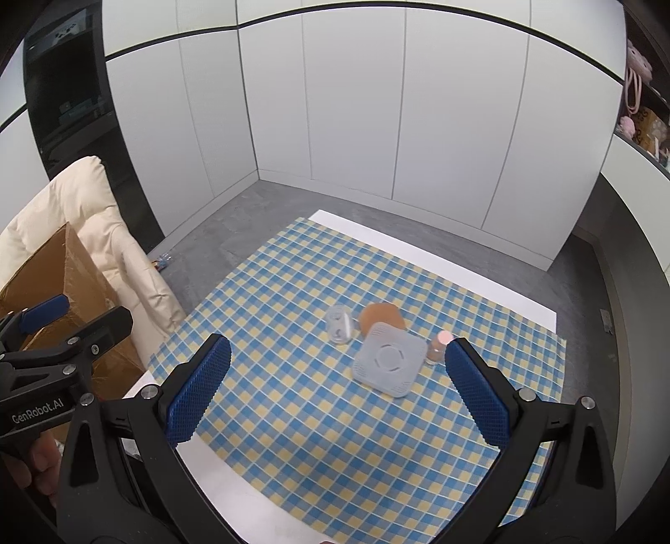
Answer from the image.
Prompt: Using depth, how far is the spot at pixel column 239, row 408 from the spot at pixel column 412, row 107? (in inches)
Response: Best guess: 44.0 in.

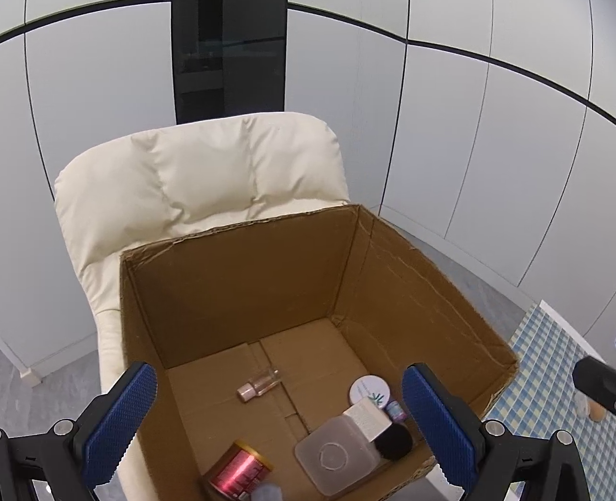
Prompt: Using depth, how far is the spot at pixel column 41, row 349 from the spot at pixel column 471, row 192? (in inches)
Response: Best guess: 73.9 in.

